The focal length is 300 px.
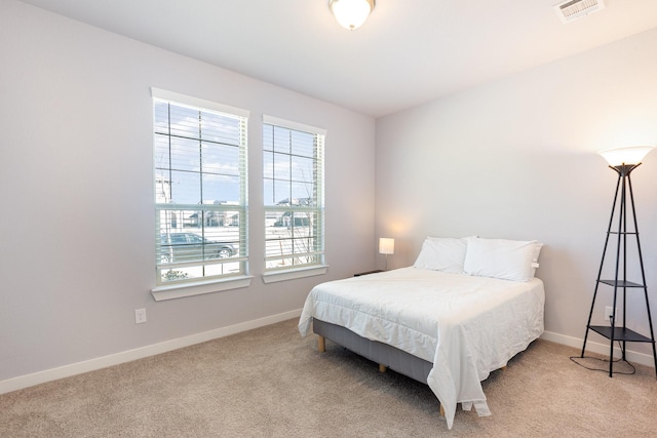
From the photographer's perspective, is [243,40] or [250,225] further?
[250,225]

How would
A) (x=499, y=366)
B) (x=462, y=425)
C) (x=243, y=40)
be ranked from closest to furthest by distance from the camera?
(x=462, y=425), (x=499, y=366), (x=243, y=40)

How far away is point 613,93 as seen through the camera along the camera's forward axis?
102 inches

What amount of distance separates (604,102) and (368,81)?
2138 mm

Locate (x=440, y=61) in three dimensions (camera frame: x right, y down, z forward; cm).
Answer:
(106, -149, 286)

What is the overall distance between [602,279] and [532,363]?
3.34 feet

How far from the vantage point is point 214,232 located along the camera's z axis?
3.05 m

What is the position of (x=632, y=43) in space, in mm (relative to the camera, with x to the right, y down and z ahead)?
(2509, -1447, 2490)

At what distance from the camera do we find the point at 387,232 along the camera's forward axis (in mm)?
4426

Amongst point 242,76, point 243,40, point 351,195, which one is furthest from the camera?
point 351,195

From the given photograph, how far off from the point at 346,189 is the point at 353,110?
43.6 inches

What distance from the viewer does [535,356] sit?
2.62 meters

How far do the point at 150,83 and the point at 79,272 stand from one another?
166 centimetres

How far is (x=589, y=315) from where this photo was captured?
8.28 feet

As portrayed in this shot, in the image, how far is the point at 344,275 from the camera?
420 cm

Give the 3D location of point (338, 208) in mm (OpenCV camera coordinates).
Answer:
(132, -139, 4086)

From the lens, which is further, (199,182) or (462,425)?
(199,182)

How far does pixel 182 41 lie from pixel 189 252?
1862mm

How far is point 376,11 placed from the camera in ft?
7.13

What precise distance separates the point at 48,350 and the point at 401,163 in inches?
160

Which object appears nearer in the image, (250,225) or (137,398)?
(137,398)

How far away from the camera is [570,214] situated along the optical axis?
282 centimetres

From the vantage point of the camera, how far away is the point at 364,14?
2016 millimetres
